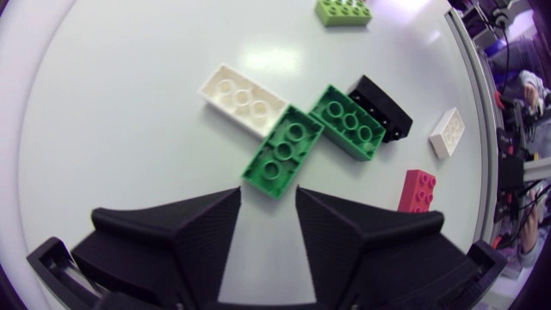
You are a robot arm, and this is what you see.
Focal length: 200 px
How far back from the lens is the green brick at 282,152, in millimetres? 139 mm
The point at 382,61 farther than the white brick at 243,97 by, in millimetres? 36 mm
Tell me the distance from the camera to the black brick at 381,108. (Unit: millimetres) 137 mm
Tell me the distance from the camera to the point at 383,50. (Unit: millimetres) 184 mm
